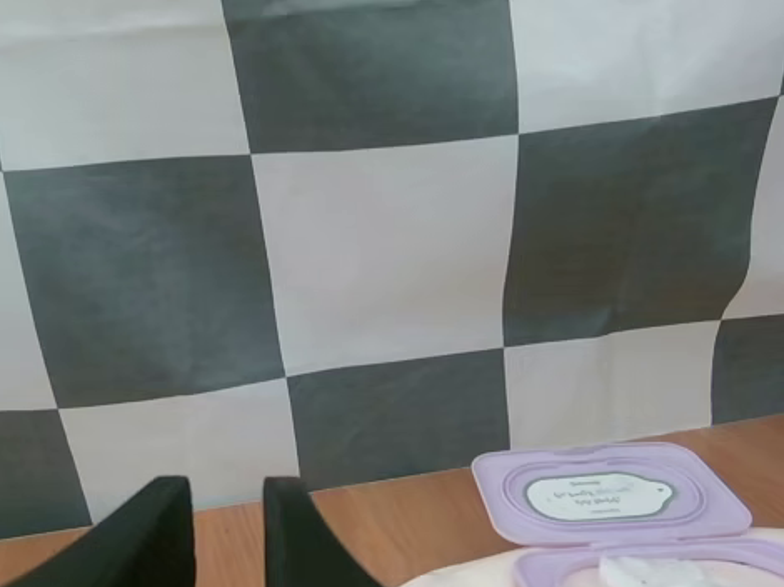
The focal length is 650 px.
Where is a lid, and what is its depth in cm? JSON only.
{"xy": [618, 492], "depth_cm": 29.8}
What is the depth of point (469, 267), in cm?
41.4
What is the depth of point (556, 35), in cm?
35.3
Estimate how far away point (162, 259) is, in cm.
40.8
